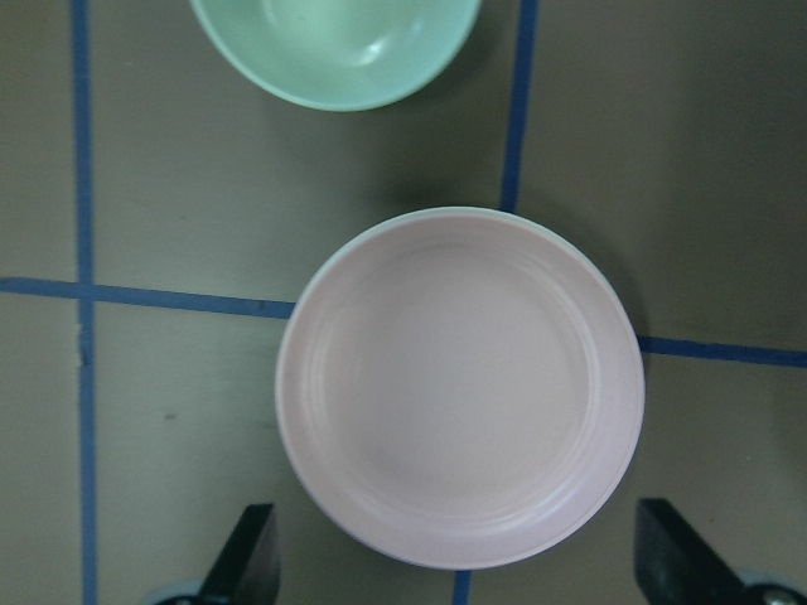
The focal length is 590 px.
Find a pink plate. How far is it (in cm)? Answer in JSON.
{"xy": [460, 383], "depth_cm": 35.0}
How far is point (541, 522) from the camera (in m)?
0.35
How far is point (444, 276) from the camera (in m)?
0.33
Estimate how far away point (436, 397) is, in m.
0.35
